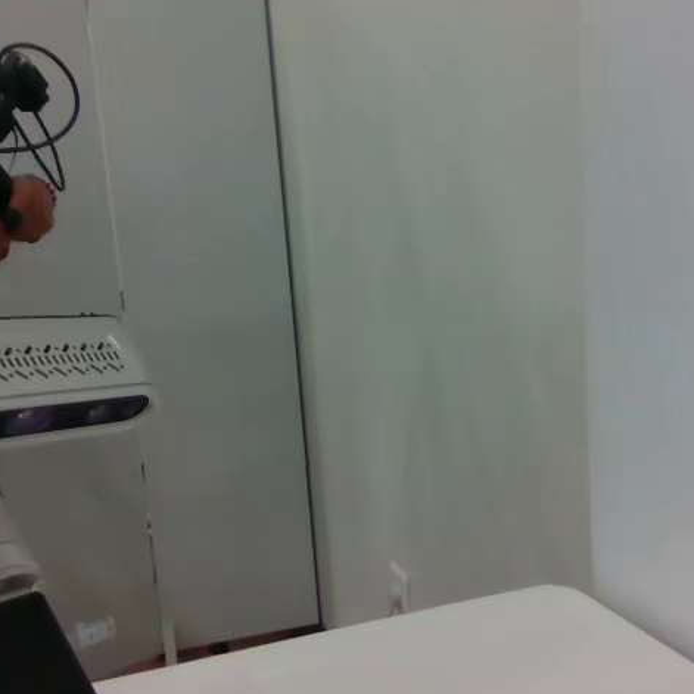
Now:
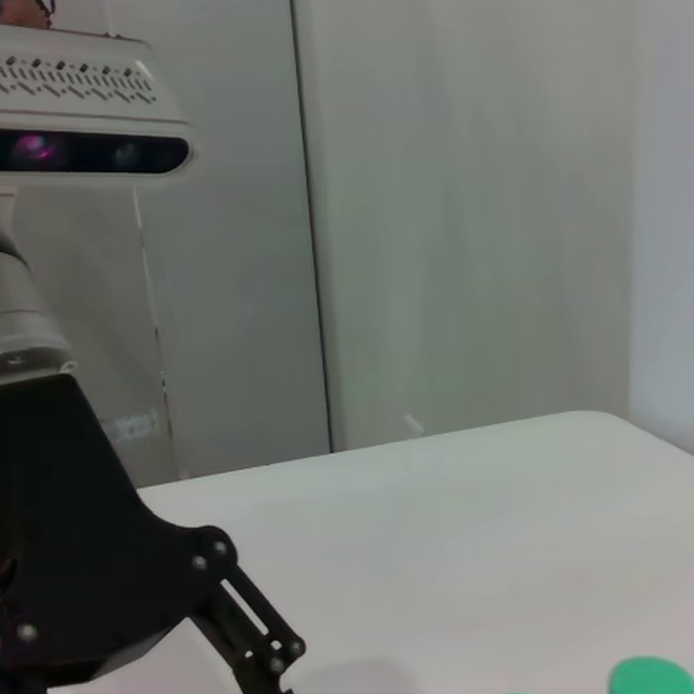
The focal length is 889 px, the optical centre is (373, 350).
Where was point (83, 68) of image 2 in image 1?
[65, 348]
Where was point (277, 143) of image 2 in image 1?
[266, 293]
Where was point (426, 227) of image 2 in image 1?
[406, 378]
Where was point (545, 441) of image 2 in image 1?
[510, 611]
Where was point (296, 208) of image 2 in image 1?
[284, 353]
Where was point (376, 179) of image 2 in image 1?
[359, 329]
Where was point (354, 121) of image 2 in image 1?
[338, 275]
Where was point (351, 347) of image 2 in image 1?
[336, 489]
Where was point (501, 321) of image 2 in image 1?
[478, 472]
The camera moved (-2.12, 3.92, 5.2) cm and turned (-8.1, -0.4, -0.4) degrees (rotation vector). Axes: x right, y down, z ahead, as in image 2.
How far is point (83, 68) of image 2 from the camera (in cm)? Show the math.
Same point in image 1: (65, 348)
Lens distortion: small
With the camera's turn undone = (65, 348) rotated by (8.1, 0.4, 0.4) degrees = (69, 219)
Shift in y = 219 − 68 = 151 px
Pixels from centre = 219 − 350 = -131 px
Depth = (focal length × move down − pixels from centre × move ahead) ÷ shift = (889 × 3.92 − (-131) × 5.2) ÷ 151 = (3484.88 − (-681.2)) ÷ 151 = 4166.08 ÷ 151 = 27.6 cm
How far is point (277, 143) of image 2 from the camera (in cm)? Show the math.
Same point in image 1: (266, 293)
Lens distortion: small
With the camera's turn undone = (266, 293) rotated by (8.1, 0.4, 0.4) degrees = (271, 164)
Shift in y = 164 − 143 = 21 px
Pixels from centre = 164 − 350 = -186 px
Depth = (focal length × move down − pixels from centre × move ahead) ÷ shift = (889 × 3.92 − (-186) × 5.2) ÷ 21 = (3484.88 − (-967.2)) ÷ 21 = 4452.08 ÷ 21 = 212.0 cm
